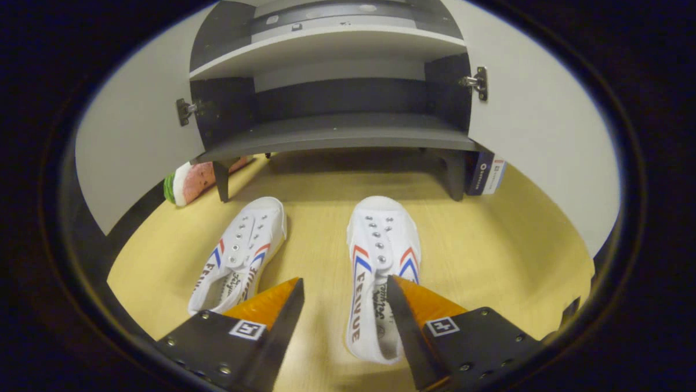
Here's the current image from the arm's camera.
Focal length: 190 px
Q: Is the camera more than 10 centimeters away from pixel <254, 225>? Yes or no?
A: Yes
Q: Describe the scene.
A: Two white sneakers with red and blue stripes sit on a light wood-look surface, with the two jaws of a gripper in the foreground. Behind them is a small grey and white cabinet with its doors open and its shelves mostly empty. A watermelon-patterned item lies near the cabinet's left leg, and a dark blue and white box is by its right side.
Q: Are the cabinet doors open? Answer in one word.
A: Yes
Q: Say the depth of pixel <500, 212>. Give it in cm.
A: 26.1
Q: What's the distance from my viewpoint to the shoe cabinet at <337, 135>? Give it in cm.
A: 26.4
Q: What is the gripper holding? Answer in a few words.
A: Nothing; the jaws are open.
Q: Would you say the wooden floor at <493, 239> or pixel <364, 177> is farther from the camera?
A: pixel <364, 177>
